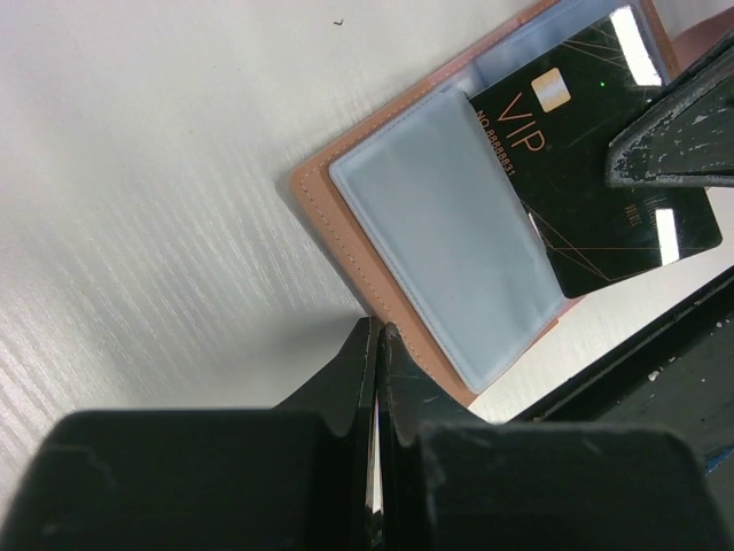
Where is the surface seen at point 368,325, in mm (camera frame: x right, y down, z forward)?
(-1, 15, 139)

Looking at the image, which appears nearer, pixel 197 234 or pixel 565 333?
pixel 197 234

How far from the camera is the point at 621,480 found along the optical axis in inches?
1.20

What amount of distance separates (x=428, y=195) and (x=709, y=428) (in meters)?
0.190

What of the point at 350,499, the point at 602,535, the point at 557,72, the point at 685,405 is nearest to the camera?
the point at 602,535

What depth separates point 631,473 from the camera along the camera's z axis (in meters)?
0.031

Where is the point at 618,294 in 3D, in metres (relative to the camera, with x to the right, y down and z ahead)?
(0.105, 0.008, 0.190)

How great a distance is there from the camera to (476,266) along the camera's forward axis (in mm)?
154

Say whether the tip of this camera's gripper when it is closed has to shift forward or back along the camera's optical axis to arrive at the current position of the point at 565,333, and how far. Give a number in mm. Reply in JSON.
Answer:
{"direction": "forward", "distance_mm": 33}

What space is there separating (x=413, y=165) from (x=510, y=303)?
61 mm

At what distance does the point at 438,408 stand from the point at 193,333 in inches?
3.32

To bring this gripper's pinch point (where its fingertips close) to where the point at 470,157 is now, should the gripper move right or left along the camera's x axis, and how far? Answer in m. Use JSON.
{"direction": "right", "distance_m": 0.032}

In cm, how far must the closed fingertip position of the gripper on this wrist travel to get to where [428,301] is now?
2.1

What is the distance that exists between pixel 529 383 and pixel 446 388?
0.043 m

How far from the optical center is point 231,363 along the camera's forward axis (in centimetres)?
13.8

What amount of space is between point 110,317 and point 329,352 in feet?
0.214

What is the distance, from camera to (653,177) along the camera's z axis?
139 mm

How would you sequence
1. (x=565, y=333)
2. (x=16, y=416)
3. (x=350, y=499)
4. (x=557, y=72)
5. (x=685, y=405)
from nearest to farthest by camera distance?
(x=350, y=499) < (x=16, y=416) < (x=557, y=72) < (x=565, y=333) < (x=685, y=405)

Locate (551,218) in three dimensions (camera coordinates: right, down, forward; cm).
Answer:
(6.2, -2.0, 15.6)

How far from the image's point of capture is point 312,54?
0.135m

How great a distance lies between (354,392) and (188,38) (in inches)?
4.21

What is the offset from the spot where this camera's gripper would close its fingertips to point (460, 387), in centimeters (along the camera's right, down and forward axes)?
(3.0, 2.0, 1.0)

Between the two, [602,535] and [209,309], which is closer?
[602,535]

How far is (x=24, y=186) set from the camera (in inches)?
4.51

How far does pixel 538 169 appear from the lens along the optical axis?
150 mm

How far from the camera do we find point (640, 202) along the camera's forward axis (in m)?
0.147

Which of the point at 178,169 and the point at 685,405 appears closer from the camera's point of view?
the point at 178,169
